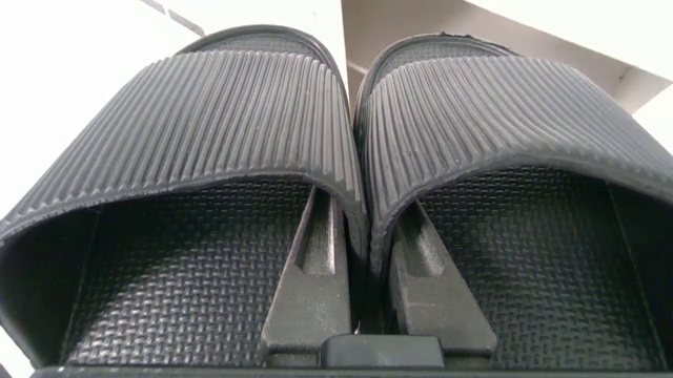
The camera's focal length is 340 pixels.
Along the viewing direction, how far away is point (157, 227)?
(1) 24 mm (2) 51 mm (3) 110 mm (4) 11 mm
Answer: 3
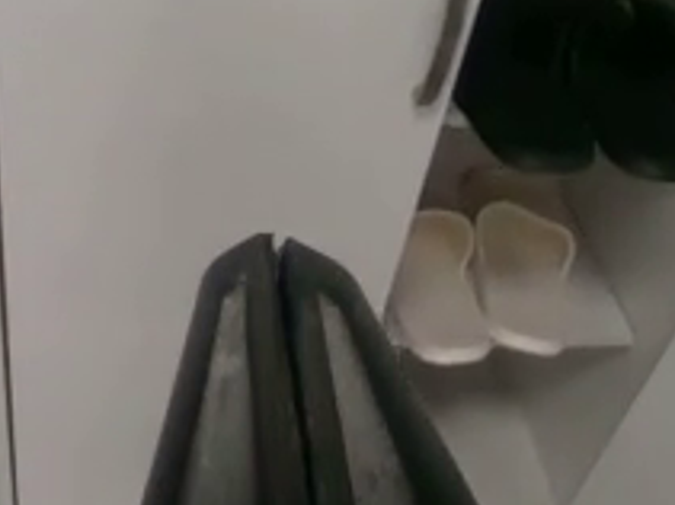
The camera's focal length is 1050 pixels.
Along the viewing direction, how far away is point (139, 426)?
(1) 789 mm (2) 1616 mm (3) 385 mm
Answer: 1
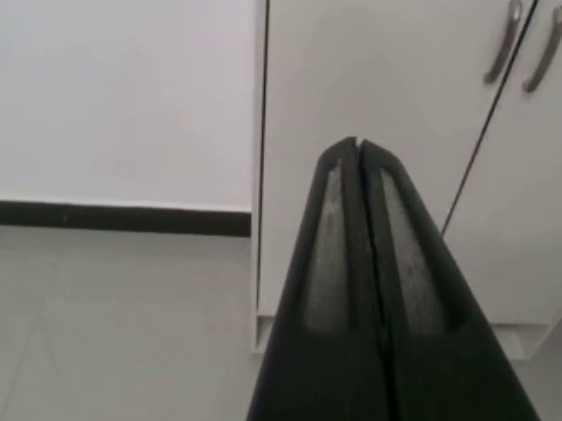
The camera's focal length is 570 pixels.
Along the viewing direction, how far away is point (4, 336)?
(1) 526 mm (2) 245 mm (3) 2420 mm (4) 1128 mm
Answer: 4
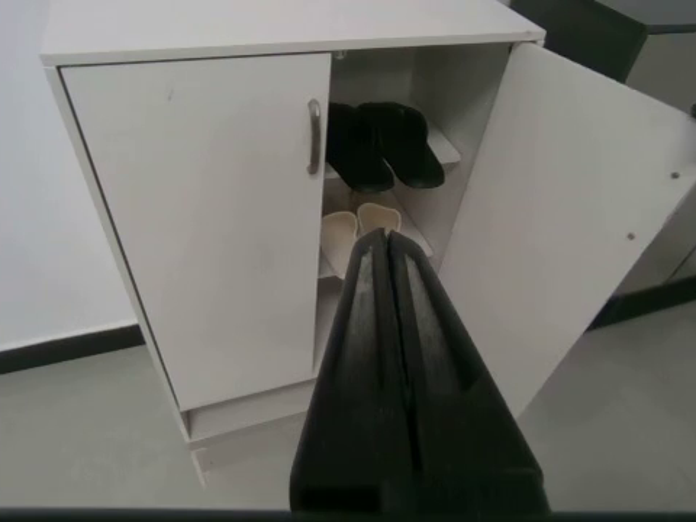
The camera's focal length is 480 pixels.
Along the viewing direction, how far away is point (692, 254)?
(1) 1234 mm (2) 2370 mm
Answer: 1
